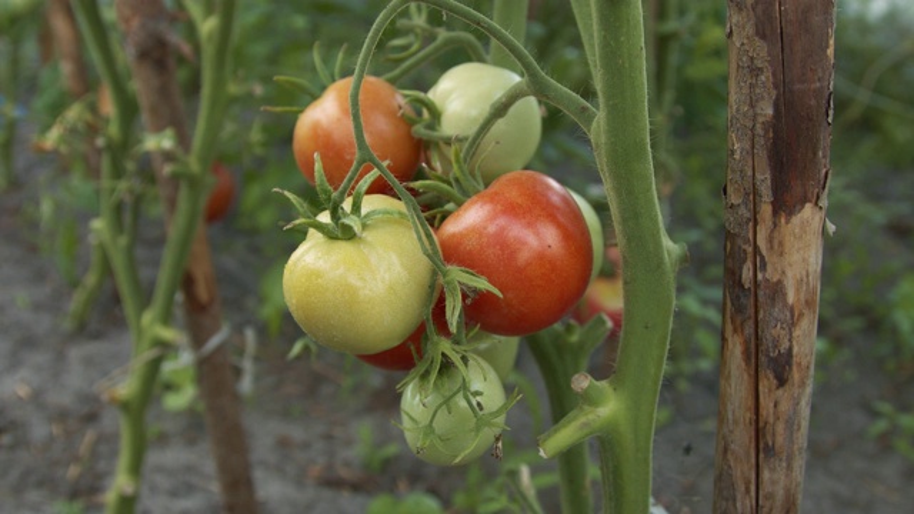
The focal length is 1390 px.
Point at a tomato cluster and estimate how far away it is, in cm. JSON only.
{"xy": [466, 237], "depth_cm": 58.2}
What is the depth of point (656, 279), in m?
0.583
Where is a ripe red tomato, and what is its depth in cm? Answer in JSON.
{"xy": [520, 252], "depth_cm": 58.5}
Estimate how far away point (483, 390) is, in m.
0.594
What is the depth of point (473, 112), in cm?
62.2
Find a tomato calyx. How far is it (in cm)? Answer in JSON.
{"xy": [336, 209], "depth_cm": 55.2}
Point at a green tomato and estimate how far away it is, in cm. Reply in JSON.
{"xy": [360, 283], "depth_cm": 55.2}
